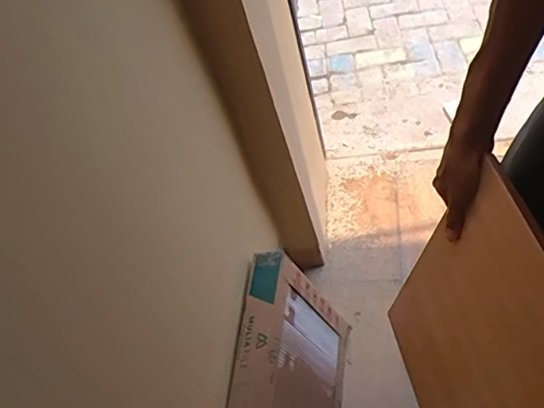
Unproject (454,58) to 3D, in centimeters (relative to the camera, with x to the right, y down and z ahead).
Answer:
(72.4, -57.8, 197.2)

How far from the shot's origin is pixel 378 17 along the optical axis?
7.362ft

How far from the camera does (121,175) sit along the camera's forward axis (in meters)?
0.858

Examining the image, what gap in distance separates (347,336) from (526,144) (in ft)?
2.622

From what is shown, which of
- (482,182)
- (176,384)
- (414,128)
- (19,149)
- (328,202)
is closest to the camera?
(482,182)

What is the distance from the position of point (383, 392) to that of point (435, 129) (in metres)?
0.893

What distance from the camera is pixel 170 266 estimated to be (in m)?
1.010

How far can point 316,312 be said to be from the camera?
1.142 metres

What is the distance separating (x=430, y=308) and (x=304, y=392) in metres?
0.393

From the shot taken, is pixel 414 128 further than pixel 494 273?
Yes

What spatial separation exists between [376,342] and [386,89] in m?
1.038

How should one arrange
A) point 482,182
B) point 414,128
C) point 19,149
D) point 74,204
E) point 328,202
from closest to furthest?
point 482,182
point 19,149
point 74,204
point 328,202
point 414,128

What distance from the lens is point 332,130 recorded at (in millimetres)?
1810

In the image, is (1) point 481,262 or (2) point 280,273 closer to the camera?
(1) point 481,262

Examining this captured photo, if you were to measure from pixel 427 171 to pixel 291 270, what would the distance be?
692 millimetres

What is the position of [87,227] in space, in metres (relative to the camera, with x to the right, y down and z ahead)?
(-0.268, 0.037, 0.842)

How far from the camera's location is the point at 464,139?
0.579 meters

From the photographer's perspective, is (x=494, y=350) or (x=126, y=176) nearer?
(x=494, y=350)

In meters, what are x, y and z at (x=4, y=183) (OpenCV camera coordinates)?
(-0.305, -0.023, 0.679)

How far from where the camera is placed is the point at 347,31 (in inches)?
88.24

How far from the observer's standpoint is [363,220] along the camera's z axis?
1.495 m

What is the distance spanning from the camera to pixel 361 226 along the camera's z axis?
4.874 feet

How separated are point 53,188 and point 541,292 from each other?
2.080 feet
